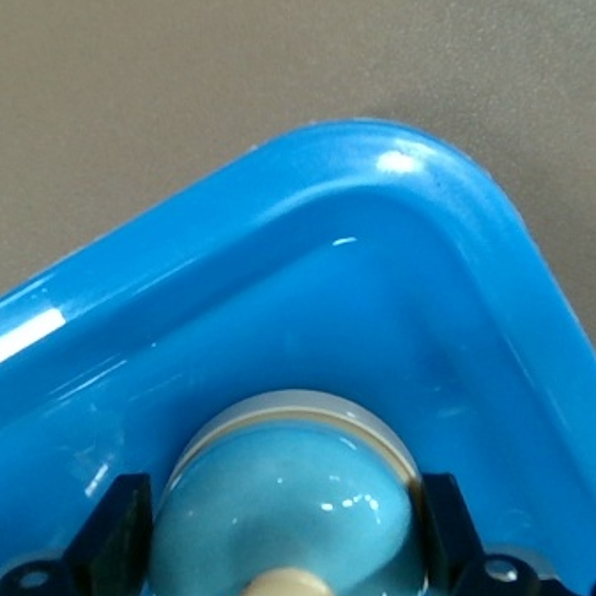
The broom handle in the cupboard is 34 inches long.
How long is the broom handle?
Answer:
34 inches
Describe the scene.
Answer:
A glossy light-blue domed object with a pale rim and a cream knob sits in a shiny blue tray, between two black gripper fingers. The tray rests on a plain grey-brown surface.
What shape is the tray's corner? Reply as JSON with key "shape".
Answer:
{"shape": "rounded"}
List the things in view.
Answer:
Tray, domed object with a knob, gripper fingers, grey-brown surface
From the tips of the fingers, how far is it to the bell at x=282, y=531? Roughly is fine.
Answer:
39 millimetres
